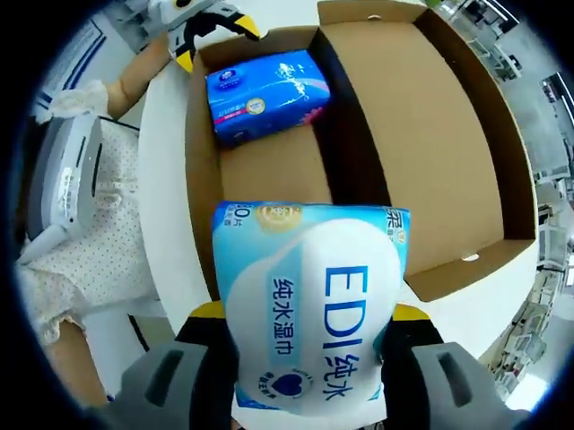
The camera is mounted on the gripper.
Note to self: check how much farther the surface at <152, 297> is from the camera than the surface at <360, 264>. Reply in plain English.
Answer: About 19.5 centimeters further away.
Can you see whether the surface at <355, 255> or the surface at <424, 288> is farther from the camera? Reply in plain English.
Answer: the surface at <424, 288>
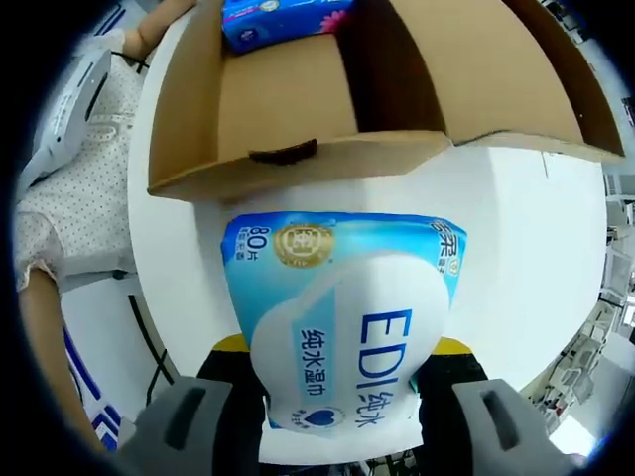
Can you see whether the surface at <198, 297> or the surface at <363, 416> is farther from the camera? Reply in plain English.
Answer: the surface at <198, 297>
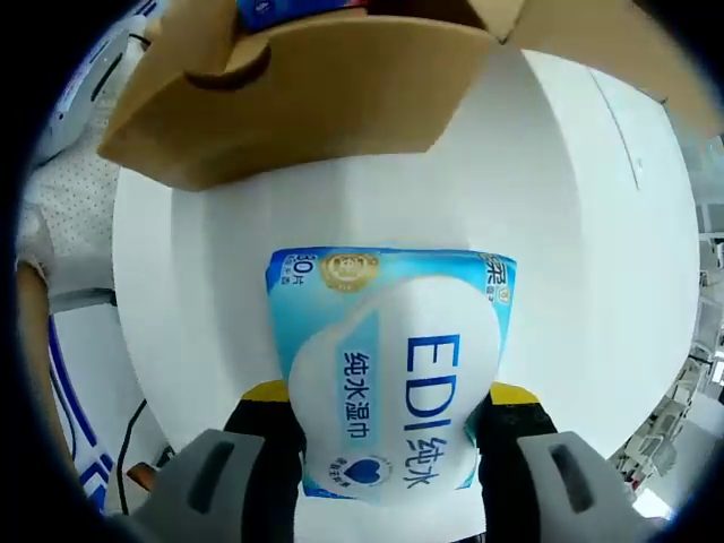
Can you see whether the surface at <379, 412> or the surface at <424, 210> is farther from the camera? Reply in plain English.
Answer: the surface at <424, 210>
